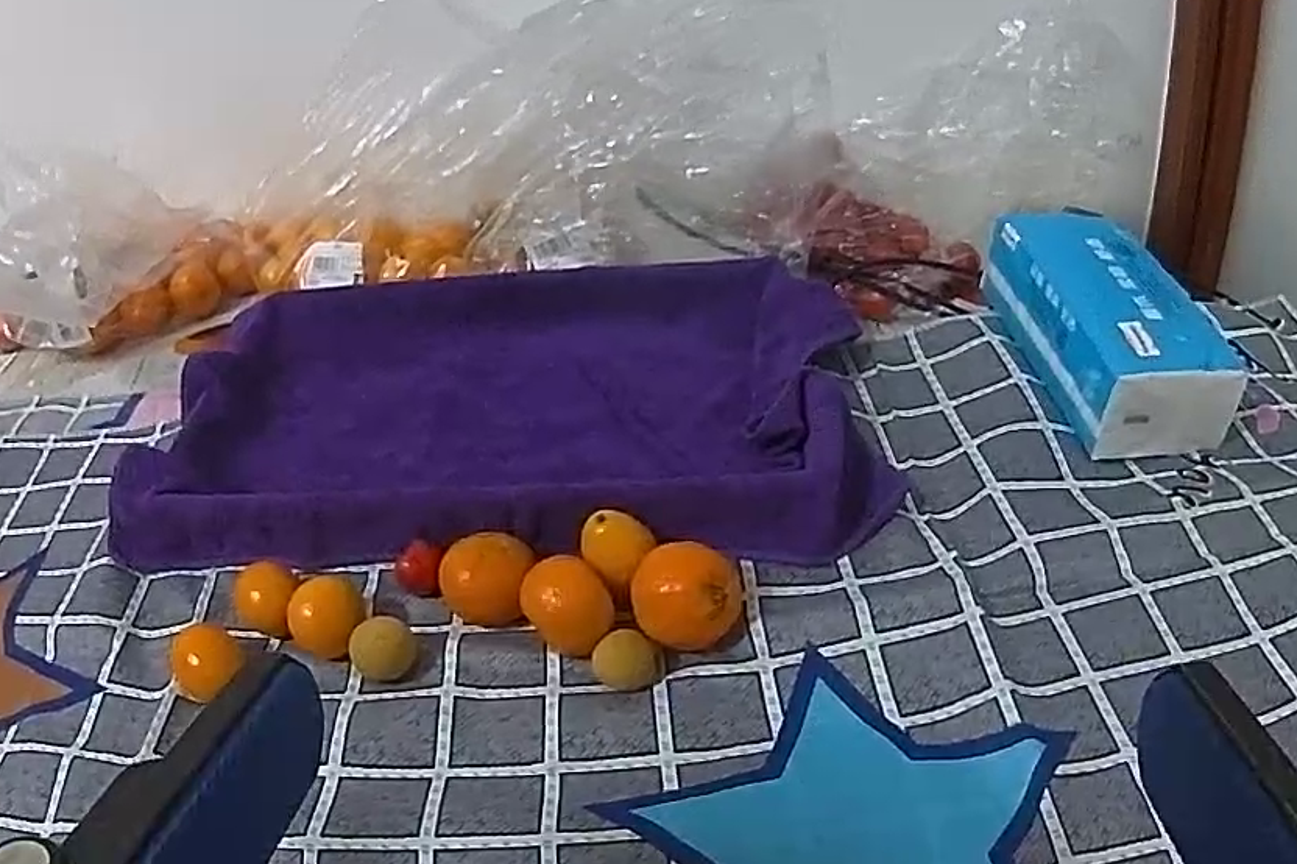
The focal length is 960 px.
> Taking x as the pixel column, increasing rightward, which object would argmax over x return: the big orange at (691,598) or the blue tissue pack?
the blue tissue pack
> If a scanner bar swept this photo starting at its right side, which would it pass over later, the big orange at (691,598) or the blue tissue pack?
the big orange
> If someone assumed the blue tissue pack was exactly as large as the big orange at (691,598), would they underestimate or overestimate the size of the blue tissue pack?
underestimate
> To drag a selection box from the center of the big orange at (691,598) to the center of the blue tissue pack in top-origin pixel coordinates, would the y displacement be negative or positive?
negative
